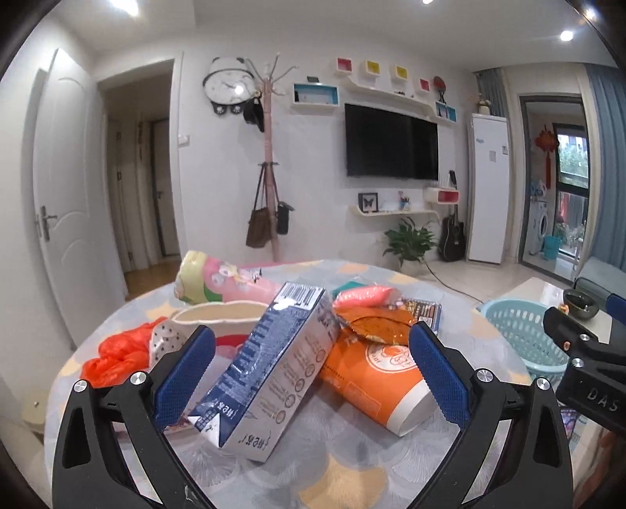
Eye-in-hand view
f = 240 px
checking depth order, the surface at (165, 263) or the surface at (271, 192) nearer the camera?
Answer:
surface at (271, 192)
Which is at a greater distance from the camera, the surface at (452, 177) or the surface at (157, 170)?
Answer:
surface at (157, 170)
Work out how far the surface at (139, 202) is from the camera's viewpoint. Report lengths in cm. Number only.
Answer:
237
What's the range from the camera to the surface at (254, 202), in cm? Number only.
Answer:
153
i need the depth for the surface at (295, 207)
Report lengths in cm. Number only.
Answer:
179
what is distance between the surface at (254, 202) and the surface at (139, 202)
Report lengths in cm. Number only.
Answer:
200
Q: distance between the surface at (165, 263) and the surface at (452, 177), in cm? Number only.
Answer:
364
